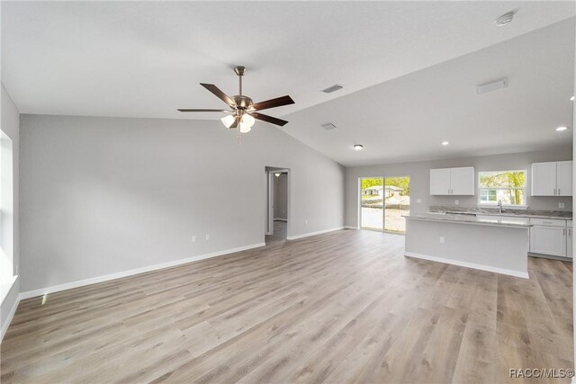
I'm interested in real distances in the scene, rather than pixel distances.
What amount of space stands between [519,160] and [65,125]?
30.3 feet

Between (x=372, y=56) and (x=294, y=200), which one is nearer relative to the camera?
(x=372, y=56)

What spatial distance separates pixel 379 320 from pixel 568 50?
3711 mm

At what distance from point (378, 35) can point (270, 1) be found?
3.37ft

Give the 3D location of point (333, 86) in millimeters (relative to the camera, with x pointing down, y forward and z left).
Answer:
(-1423, 3105, -614)

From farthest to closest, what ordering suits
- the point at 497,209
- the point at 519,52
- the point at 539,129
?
the point at 497,209
the point at 539,129
the point at 519,52

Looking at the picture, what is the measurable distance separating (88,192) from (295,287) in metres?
3.43

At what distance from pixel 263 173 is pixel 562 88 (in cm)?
533

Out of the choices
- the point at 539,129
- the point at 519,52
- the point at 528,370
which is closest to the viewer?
the point at 528,370

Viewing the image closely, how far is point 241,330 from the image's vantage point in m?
2.34

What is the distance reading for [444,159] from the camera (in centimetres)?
677

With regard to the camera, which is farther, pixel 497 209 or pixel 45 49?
pixel 497 209

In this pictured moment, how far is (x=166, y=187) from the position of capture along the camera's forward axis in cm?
425

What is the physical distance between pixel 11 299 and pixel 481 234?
685cm

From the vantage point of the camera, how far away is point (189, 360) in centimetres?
192

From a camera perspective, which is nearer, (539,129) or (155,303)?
(155,303)

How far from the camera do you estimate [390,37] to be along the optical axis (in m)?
2.05

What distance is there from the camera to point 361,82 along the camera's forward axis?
2998 mm

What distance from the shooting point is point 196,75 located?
8.41 ft

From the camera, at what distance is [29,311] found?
2715 mm

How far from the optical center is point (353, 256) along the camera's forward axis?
4949 mm

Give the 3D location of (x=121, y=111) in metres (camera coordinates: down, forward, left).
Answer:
(-1.21, 3.43, 2.49)

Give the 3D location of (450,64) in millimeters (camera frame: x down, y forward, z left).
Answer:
(-1701, 3059, -2163)
